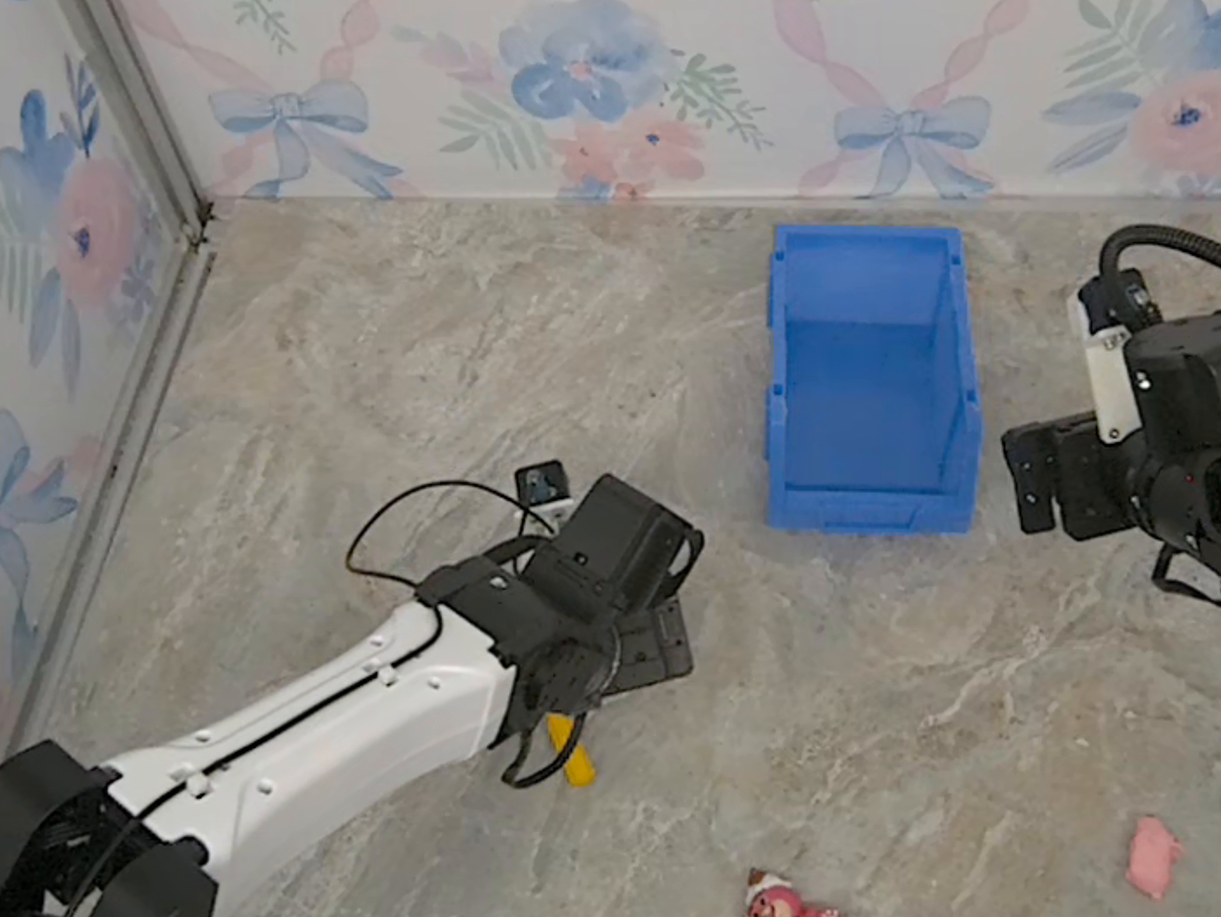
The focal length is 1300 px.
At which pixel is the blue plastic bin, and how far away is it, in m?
(847, 307), 1.112 m
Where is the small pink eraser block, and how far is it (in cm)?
(1154, 853), 83.7 cm
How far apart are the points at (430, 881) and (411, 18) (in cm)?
67.9
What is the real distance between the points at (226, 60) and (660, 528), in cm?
68.4
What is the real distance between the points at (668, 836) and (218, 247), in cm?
70.3
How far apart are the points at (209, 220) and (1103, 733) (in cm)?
92.3
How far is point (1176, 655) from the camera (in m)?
0.947
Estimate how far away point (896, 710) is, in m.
0.920
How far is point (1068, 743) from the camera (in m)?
0.904
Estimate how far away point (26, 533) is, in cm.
99.4
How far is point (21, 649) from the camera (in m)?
0.988
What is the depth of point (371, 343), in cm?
112.9
